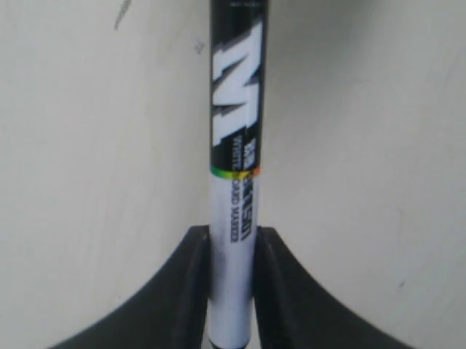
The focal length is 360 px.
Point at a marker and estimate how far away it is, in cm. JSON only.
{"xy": [238, 22], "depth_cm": 8.2}
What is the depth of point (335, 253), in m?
0.16
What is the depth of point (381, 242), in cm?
15.9
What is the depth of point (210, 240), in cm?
10.5
